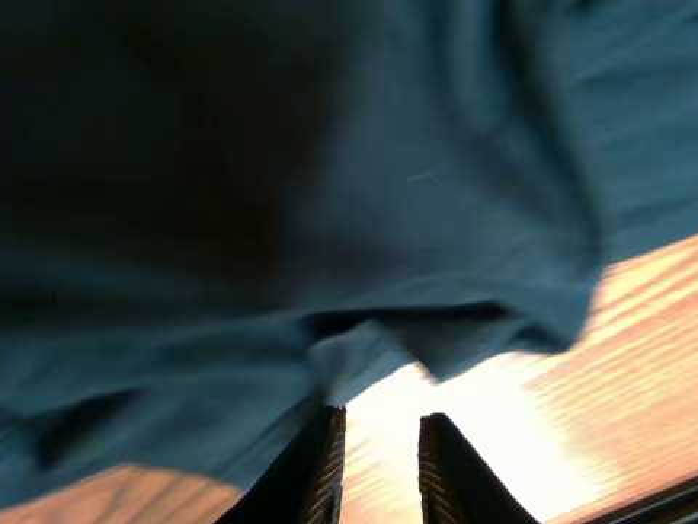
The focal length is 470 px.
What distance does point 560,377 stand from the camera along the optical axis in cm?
20.7

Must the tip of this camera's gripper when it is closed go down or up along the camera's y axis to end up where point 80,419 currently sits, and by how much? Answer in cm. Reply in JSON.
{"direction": "down", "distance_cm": 2.0}

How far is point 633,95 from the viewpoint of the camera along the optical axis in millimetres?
136

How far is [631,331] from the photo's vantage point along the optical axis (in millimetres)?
199

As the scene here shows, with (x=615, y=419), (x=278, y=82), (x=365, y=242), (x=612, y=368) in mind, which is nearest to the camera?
(x=278, y=82)

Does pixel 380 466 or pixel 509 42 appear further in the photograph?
pixel 380 466

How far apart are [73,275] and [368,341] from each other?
3.62 inches

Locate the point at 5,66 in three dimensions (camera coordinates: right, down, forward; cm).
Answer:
(-7.7, -4.4, 11.2)

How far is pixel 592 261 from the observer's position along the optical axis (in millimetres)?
164

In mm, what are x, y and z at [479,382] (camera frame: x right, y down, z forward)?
(56, 51, 199)

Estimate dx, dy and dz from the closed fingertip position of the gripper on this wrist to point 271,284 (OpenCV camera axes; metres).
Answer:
(-0.030, -0.027, 0.053)

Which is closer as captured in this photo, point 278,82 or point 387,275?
point 278,82

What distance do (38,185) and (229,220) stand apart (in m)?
0.047

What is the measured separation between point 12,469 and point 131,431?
42 millimetres

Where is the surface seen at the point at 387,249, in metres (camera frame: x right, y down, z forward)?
(0.012, -0.004, 0.150)

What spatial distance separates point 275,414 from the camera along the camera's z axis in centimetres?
17.9

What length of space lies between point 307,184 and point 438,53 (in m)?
0.050

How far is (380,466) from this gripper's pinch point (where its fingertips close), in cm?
13.9

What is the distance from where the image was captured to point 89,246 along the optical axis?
136 millimetres

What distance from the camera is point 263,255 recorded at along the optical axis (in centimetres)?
14.4

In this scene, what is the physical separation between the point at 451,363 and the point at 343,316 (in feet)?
0.167

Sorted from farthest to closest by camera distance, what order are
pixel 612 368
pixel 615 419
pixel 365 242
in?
pixel 615 419 → pixel 612 368 → pixel 365 242

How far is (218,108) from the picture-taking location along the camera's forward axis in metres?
0.122

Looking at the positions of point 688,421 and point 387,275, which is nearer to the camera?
point 387,275

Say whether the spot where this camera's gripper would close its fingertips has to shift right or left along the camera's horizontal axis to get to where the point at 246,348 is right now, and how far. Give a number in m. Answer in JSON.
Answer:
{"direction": "left", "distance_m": 0.040}

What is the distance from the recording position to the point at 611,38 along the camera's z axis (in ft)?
0.412

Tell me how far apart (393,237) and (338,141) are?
0.035m
